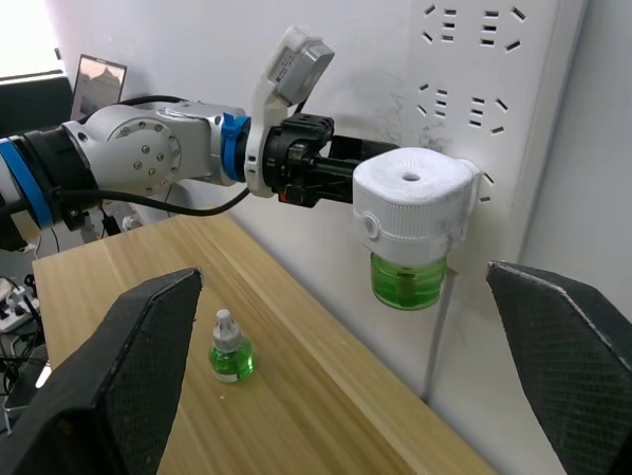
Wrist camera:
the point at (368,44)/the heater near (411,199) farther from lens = The point at (368,44)
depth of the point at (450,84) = 23 cm
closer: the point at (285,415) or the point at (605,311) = The point at (605,311)
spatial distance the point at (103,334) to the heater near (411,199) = 16 cm
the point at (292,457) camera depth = 34 cm
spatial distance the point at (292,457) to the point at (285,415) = 4 cm
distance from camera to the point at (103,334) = 7 cm
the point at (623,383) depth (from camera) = 6 cm
